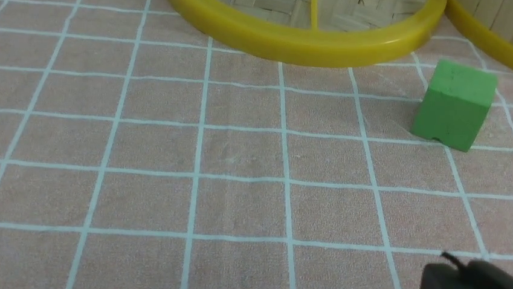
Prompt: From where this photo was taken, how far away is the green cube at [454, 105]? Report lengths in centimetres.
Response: 30.6 cm from the camera.

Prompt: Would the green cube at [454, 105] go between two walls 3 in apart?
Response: yes

